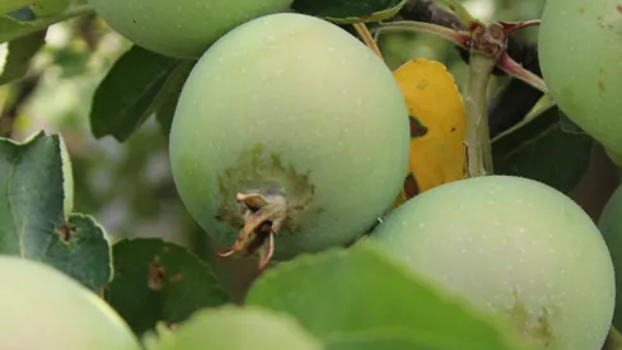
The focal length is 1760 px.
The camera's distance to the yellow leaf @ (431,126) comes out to 34.4 centimetres.
